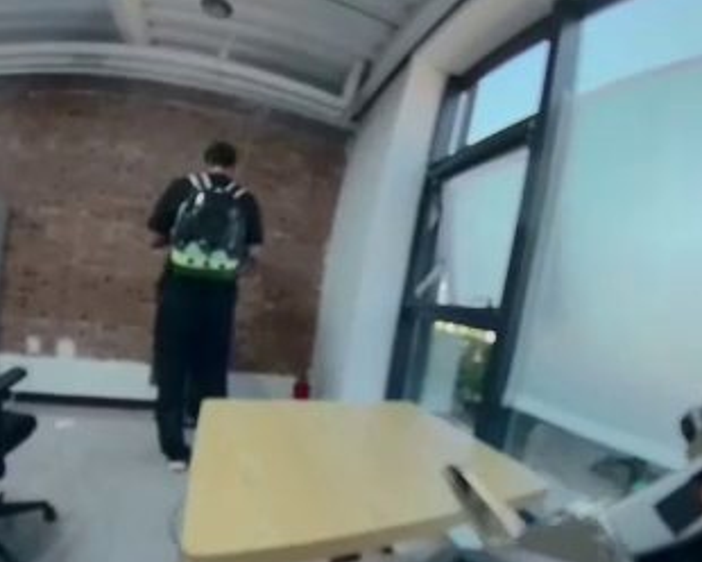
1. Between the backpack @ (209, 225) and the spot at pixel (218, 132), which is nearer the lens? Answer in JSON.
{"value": "backpack @ (209, 225)"}
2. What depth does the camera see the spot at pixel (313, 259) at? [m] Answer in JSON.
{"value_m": 3.13}
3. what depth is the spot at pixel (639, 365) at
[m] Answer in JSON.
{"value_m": 0.72}
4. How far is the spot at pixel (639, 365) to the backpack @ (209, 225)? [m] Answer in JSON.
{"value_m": 1.84}
